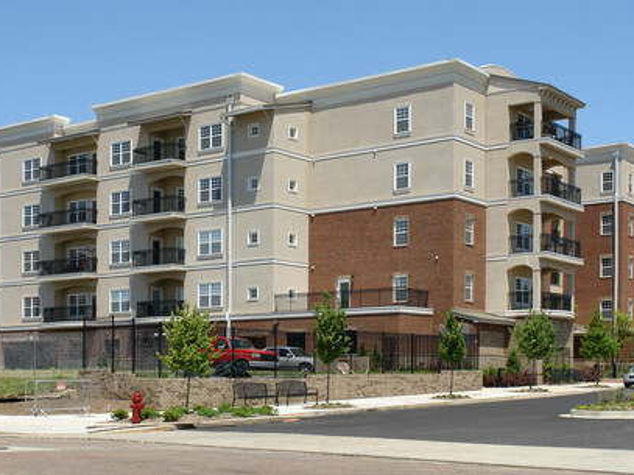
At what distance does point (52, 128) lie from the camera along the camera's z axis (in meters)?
68.5

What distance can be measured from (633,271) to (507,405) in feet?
137

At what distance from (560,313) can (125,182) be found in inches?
1108

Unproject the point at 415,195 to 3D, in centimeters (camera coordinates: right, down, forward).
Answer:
(548, -235, 5619)

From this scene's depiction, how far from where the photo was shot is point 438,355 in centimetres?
4582

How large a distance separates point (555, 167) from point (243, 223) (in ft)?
69.2

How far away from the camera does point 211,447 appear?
21.8 m

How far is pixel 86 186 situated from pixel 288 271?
16.9 meters

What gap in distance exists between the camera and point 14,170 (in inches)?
2770

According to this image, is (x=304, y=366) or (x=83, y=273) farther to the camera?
(x=83, y=273)

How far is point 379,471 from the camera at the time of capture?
17085 mm

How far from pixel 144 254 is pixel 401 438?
41127 mm

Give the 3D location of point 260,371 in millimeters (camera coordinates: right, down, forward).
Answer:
(-2619, 6254, 46954)

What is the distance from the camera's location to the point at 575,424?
26762 mm

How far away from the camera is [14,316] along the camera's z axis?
6887cm

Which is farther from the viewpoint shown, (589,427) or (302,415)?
(302,415)

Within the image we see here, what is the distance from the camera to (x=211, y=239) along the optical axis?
197 feet

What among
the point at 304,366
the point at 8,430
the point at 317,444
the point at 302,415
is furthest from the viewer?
the point at 304,366

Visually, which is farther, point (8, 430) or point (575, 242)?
point (575, 242)

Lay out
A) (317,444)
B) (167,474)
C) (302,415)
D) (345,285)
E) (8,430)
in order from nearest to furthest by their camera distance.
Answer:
1. (167,474)
2. (317,444)
3. (8,430)
4. (302,415)
5. (345,285)

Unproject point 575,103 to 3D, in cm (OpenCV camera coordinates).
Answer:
(1537, -796, 5988)

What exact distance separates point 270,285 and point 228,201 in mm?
5740

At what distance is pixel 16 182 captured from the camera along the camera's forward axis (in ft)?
230
